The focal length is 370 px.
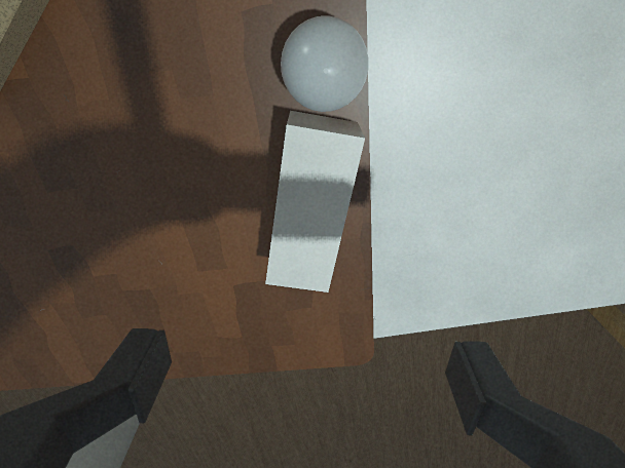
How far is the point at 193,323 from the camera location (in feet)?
0.957

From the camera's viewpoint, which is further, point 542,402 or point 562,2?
point 542,402

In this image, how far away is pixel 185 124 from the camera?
21.5cm

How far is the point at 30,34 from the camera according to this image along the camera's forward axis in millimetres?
191

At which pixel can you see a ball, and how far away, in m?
(324, 64), 0.160 m

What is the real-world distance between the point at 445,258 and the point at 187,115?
7.68 inches

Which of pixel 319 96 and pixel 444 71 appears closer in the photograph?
pixel 319 96

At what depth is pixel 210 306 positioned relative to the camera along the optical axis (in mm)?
283

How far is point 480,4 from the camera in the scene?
0.608 ft

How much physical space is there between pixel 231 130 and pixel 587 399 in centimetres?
210.3

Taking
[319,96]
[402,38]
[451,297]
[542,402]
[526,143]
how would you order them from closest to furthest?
[319,96], [402,38], [526,143], [451,297], [542,402]

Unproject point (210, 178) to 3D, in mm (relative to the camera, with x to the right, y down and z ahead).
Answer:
(-64, -35, 231)

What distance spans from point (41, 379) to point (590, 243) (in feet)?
1.488

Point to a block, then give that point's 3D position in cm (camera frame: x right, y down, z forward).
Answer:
[313, 199], at (0.0, -1.9, 20.0)

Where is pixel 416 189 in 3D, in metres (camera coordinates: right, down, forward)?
(0.067, -0.029, 0.236)

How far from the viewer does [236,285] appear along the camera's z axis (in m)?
0.273

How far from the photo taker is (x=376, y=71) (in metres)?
0.201

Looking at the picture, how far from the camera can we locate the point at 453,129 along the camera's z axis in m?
0.217

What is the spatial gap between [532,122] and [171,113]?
0.212m
